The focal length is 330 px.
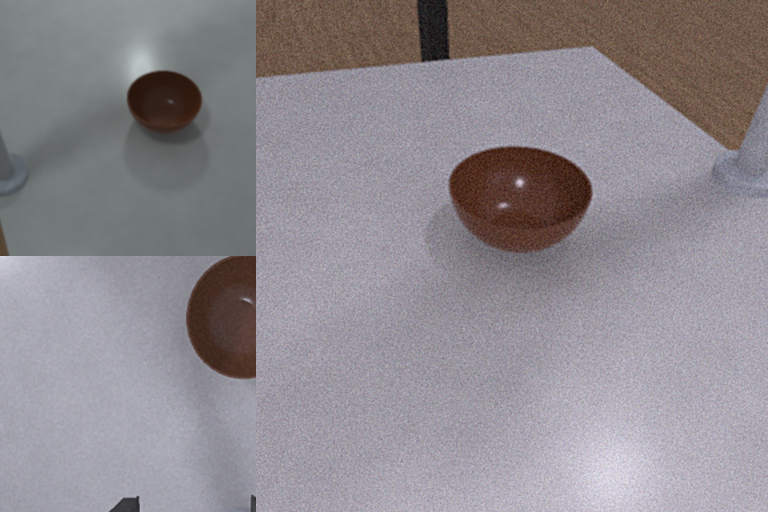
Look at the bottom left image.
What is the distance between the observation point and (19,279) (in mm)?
531

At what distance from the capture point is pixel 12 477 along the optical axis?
0.57 m

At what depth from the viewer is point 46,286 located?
52.5cm

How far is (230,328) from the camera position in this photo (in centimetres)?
48.2

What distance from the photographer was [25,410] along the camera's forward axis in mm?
556
